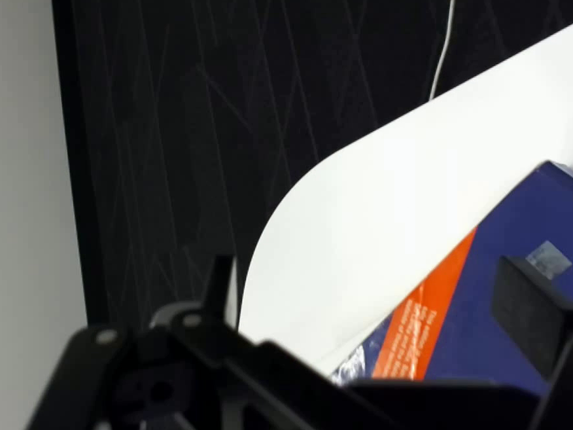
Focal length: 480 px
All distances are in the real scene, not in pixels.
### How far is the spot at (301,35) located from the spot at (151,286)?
Around 1.10 metres.

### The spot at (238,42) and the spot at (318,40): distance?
Around 0.34 metres.

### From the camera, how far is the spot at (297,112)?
Around 1.38 metres.

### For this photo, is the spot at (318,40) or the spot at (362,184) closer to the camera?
The spot at (362,184).

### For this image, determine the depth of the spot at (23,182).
Around 2.05 metres.

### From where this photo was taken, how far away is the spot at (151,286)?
Around 1.88 metres.

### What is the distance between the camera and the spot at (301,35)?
Around 1.38 metres.

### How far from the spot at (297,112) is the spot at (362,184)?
Around 1.10 metres.

